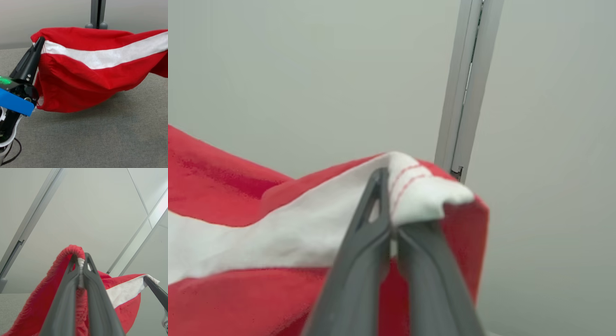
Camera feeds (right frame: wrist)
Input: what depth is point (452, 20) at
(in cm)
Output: about 58.3 cm
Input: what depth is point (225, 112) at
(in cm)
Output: about 81.3 cm
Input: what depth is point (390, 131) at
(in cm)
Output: about 68.7 cm
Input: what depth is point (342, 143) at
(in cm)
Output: about 73.3 cm
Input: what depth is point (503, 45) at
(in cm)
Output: about 56.9 cm
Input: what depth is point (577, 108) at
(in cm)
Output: about 56.1 cm
